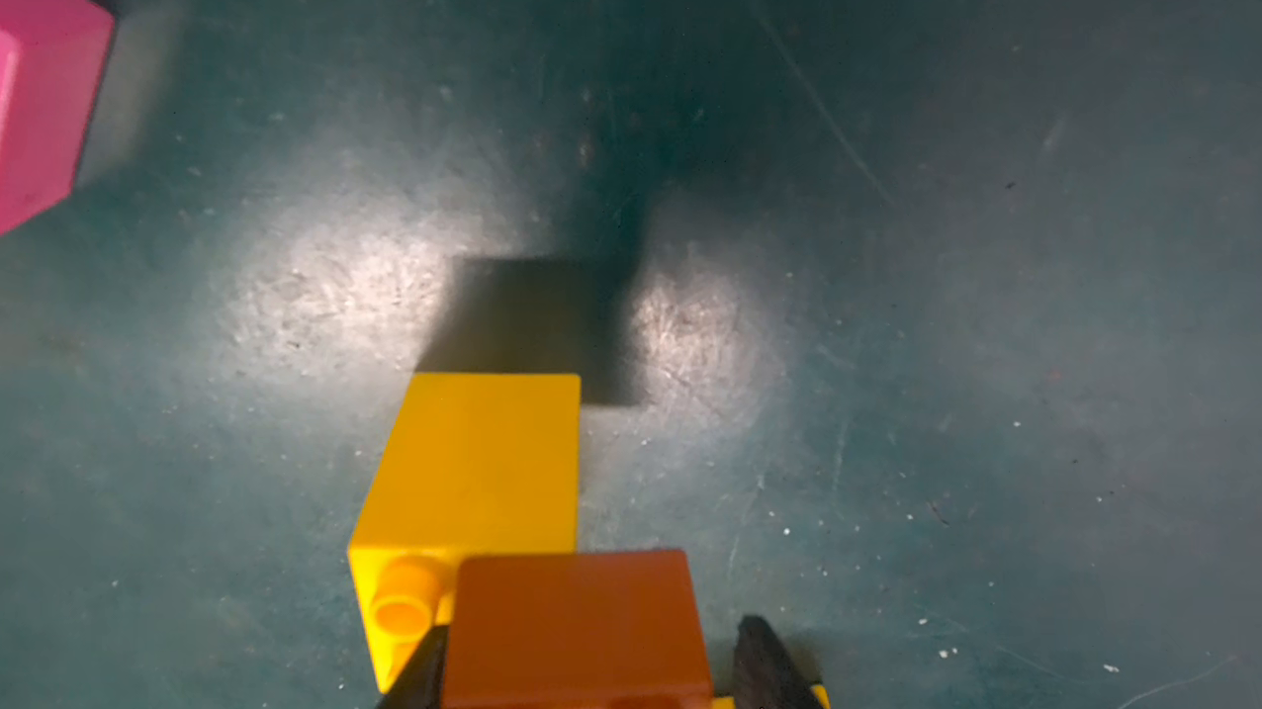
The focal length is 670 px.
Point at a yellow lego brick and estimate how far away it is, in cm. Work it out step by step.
Pixel: (477, 482)
Opposite edges: (355, 530), (575, 535)
Apparent span = sqrt((575 - 355)**2 + (535 - 530)**2) = 220 px
Real span ~ 3.1 cm
Depth = focal length * real span / apparent span = 670 * 3.1 / 220 = 9.4 cm
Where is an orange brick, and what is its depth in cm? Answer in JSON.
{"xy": [576, 700], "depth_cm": 7.5}
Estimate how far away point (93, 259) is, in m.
0.12
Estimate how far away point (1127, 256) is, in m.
0.11
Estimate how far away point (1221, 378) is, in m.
0.13
